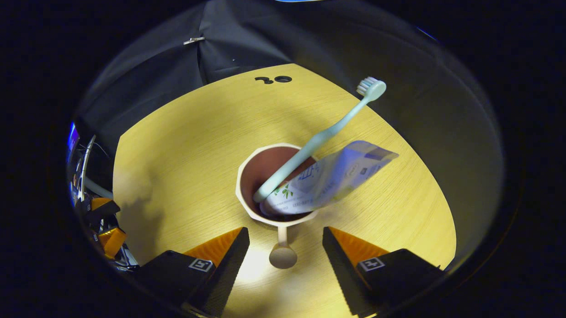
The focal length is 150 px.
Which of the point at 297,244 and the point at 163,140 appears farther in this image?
the point at 163,140

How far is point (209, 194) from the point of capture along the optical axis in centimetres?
22.4

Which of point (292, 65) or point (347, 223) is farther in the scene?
point (292, 65)

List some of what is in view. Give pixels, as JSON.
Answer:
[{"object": "cup", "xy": [263, 176]}, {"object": "toothbrush", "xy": [321, 135]}]

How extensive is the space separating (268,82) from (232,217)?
0.43 meters

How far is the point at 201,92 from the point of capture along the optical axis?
1.361 feet

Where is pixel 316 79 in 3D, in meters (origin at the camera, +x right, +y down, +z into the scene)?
(0.112, -0.308, 0.422)

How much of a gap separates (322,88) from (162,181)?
19.98 inches

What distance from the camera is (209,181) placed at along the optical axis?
9.37 inches

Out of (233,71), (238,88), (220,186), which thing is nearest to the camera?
(220,186)

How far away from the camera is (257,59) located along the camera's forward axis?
1.752ft

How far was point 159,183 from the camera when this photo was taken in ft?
0.76

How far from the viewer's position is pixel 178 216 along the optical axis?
19.7 centimetres

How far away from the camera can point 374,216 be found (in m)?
0.20

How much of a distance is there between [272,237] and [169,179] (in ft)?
0.79

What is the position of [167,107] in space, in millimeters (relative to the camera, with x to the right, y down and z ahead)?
(-439, -228, 395)

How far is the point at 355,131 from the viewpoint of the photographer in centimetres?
30.0

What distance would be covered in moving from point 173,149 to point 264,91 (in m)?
0.30
